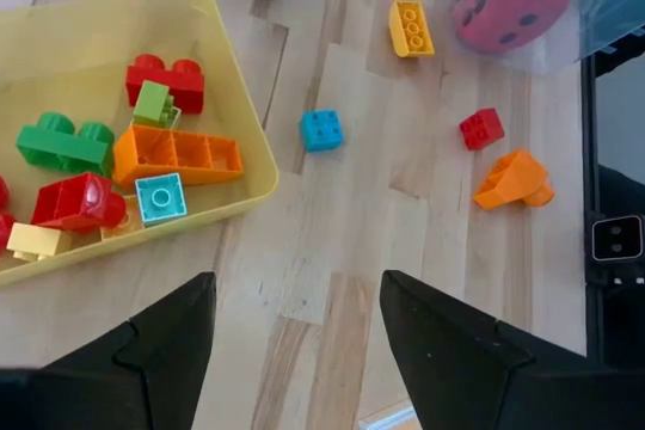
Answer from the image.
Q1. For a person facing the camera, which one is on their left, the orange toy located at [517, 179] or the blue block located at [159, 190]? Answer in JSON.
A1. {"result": "the orange toy"}

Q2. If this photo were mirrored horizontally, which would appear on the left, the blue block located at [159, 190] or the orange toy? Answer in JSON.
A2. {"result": "the orange toy"}

